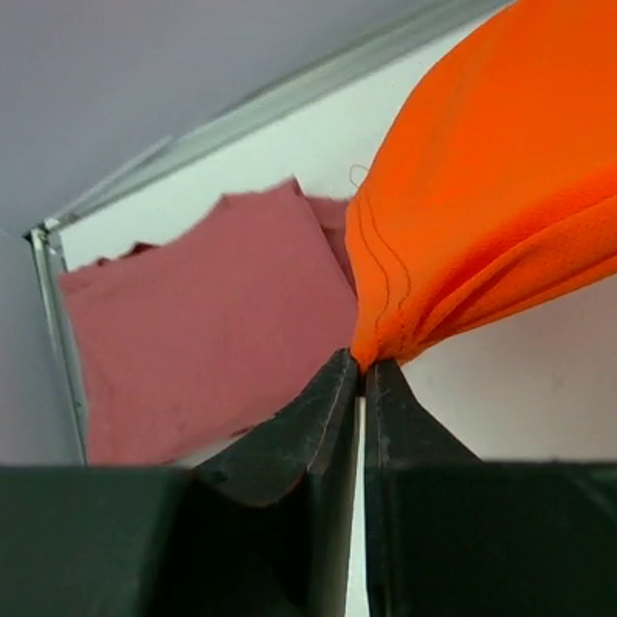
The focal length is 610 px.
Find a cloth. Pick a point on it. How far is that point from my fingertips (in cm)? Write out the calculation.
Where the fingertips would meet: at (364, 364), depth: about 14.9 cm
Cloth: at (202, 330), depth: about 54.1 cm
Forward = object depth - fingertip depth = 54.1 - 14.9 = 39.2 cm
Right of the fingertips: about -16.0 cm
Down from the fingertips: about 1.5 cm
Total distance = sqrt(forward^2 + right^2 + down^2) = sqrt(39.2^2 + (-16.0)^2 + 1.5^2) = 42.4 cm
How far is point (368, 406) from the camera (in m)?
0.11
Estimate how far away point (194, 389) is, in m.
0.52
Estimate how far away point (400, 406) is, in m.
0.10
